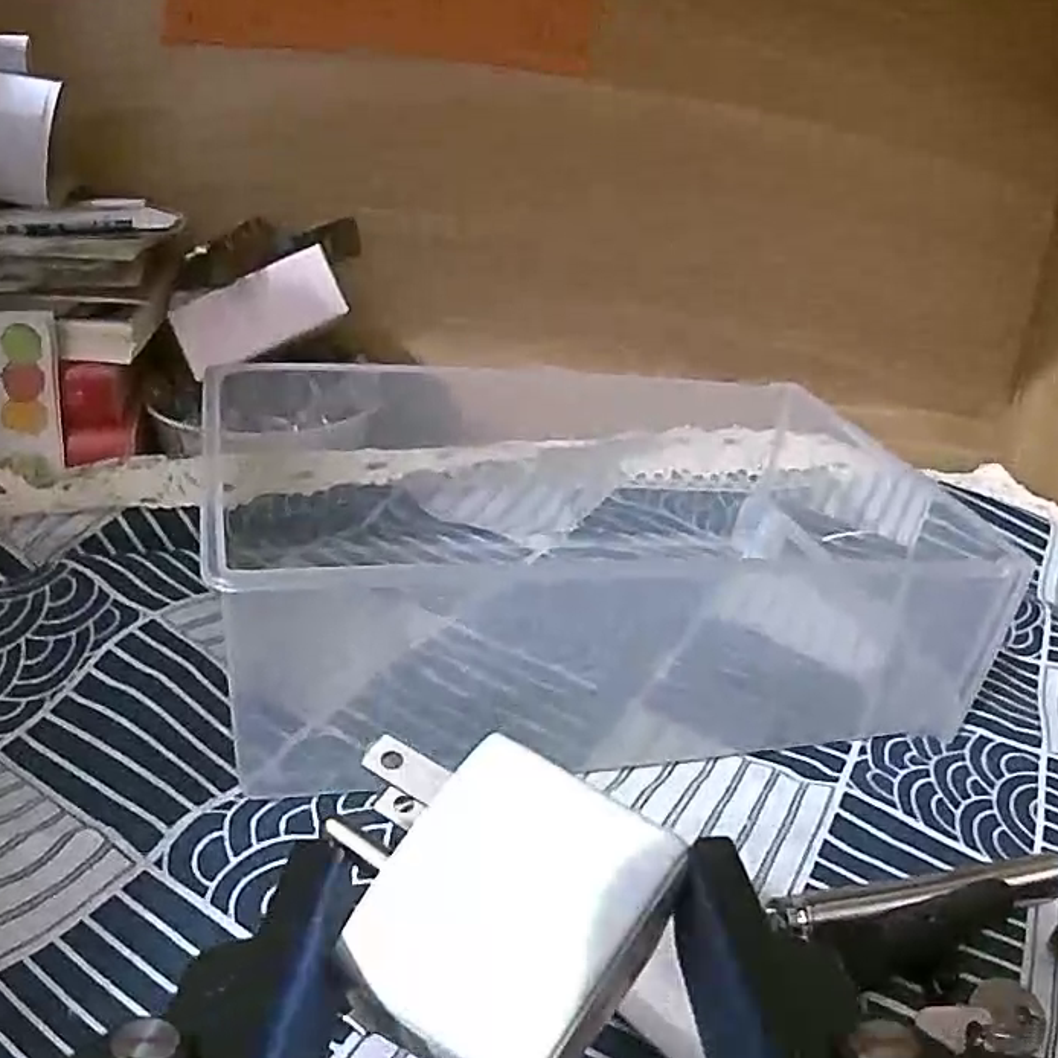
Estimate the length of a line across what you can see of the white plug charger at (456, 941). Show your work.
Physical size ≈ 3.6 cm
Edge pixels: (401, 1036), (558, 769)
Apparent size = √((558 - 401)² + (1036 - 769)²) = 310 px
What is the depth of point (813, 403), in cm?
38.2
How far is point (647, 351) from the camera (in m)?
0.49
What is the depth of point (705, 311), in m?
0.48
